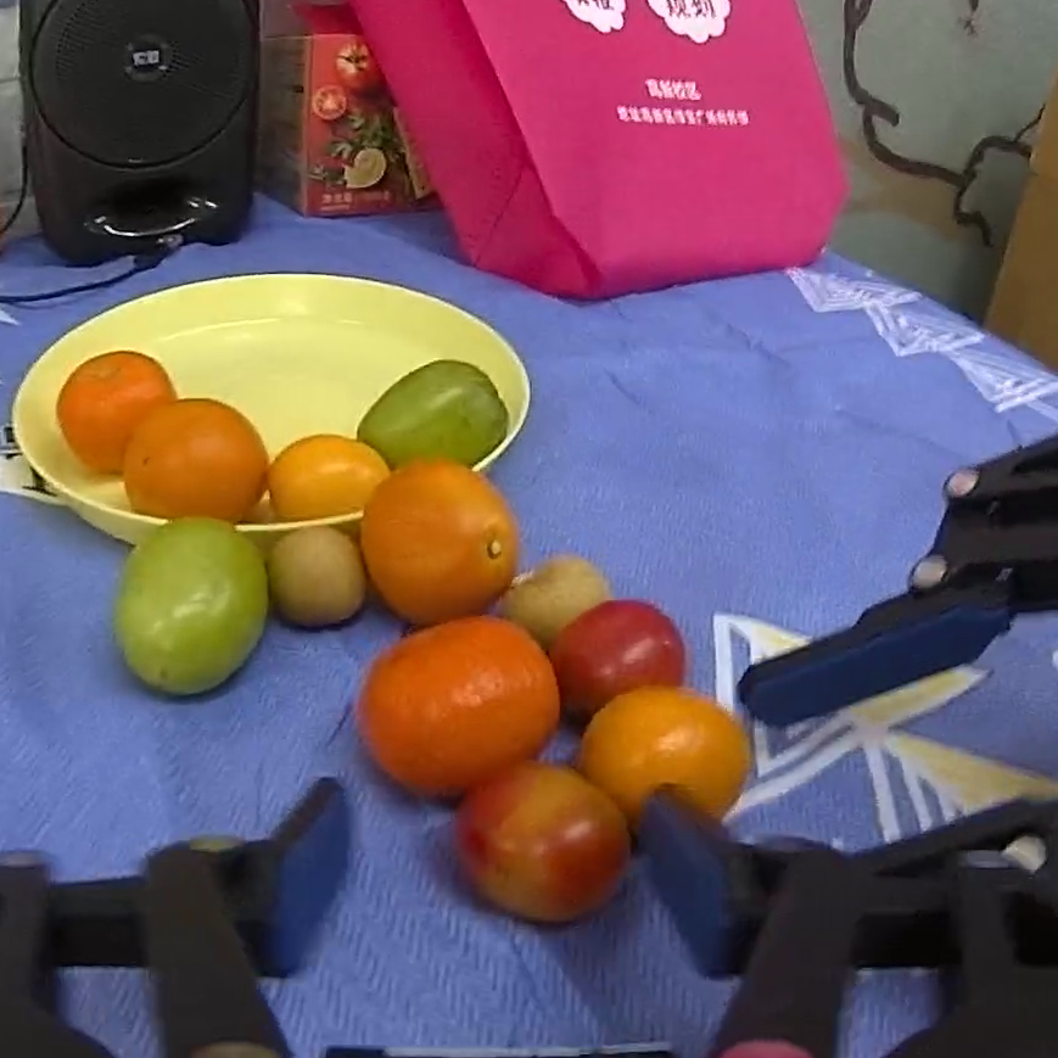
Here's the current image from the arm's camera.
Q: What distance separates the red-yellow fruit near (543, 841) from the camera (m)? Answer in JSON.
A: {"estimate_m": 0.154}
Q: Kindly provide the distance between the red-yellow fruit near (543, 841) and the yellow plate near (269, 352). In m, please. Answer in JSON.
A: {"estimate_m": 0.264}
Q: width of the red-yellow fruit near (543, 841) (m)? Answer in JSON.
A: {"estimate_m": 0.030}
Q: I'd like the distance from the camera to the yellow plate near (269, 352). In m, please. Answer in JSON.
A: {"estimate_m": 0.355}
